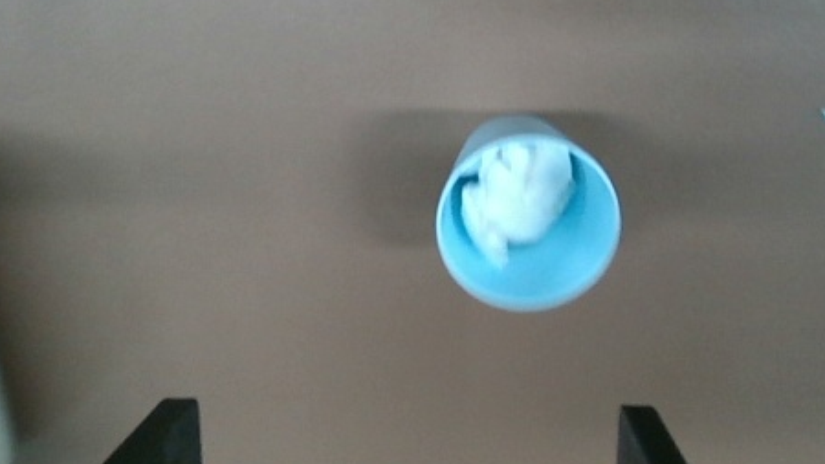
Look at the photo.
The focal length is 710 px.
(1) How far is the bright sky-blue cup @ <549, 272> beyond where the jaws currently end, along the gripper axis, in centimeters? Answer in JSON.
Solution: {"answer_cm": 16.3}
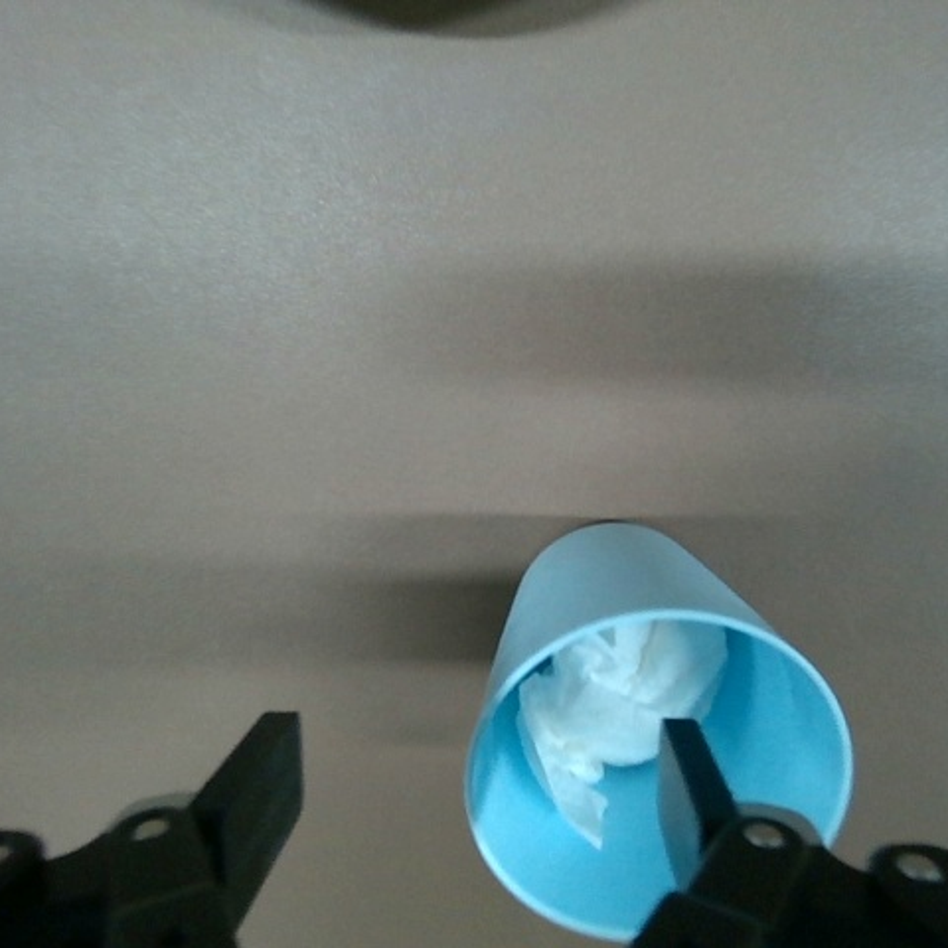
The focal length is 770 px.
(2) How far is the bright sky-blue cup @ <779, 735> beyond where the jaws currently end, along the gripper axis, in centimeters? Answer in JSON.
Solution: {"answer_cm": 1.1}
